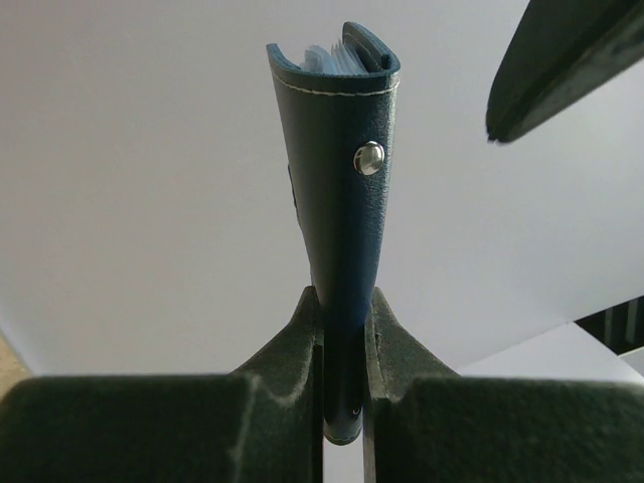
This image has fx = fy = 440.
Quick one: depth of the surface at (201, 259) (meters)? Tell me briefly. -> That's 0.671 meters.
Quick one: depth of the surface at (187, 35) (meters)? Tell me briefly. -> That's 0.563 meters.
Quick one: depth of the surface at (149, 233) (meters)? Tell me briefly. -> That's 0.639 meters.
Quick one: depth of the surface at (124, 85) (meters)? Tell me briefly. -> That's 0.566 meters.
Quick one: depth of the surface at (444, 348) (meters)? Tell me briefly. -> That's 0.846 meters.
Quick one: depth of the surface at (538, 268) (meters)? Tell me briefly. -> That's 0.833 meters.
